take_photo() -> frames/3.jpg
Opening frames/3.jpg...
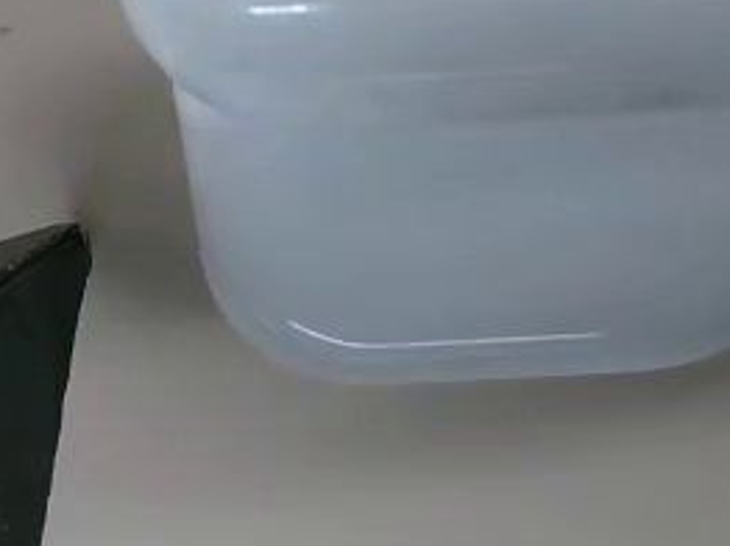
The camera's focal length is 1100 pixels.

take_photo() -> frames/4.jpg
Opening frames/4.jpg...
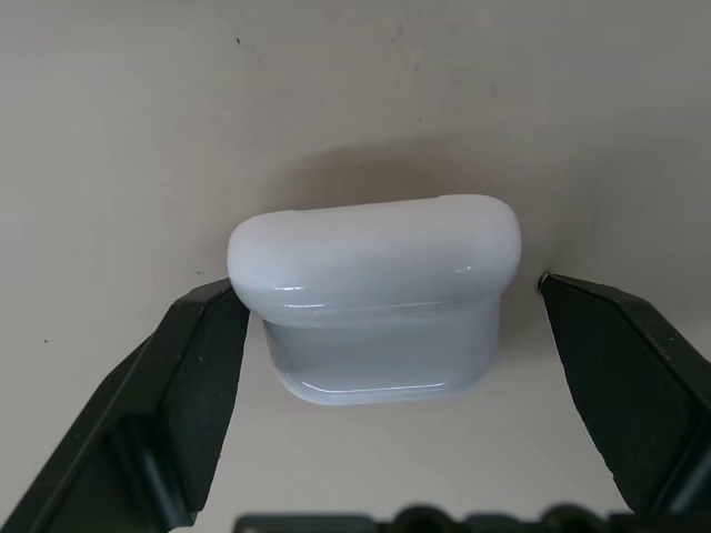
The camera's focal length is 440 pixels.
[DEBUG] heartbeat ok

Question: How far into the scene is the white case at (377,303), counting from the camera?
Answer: About 3.1 inches from the camera.

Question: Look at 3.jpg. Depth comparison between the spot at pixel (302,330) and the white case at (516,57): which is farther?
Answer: That's the spot at pixel (302,330).

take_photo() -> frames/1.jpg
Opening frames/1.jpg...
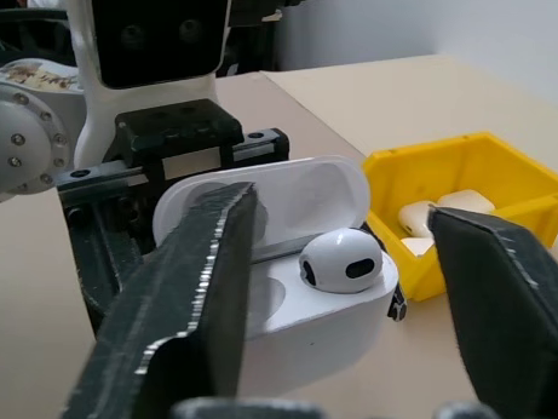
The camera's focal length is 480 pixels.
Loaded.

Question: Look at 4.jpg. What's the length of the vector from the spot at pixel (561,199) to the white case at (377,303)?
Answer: About 1.8 inches, straight-line.

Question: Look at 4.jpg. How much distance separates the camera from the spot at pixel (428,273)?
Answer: Roughly 2.9 inches from the viewpoint.

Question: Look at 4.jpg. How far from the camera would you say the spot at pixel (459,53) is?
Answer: That's 3.2 inches.

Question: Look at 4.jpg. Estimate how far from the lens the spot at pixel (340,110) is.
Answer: The depth is 3.4 inches.

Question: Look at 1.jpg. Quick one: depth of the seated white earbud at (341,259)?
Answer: It's 4.3 inches away.

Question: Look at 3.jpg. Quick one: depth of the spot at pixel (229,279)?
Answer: Roughly 3.4 inches from the viewpoint.

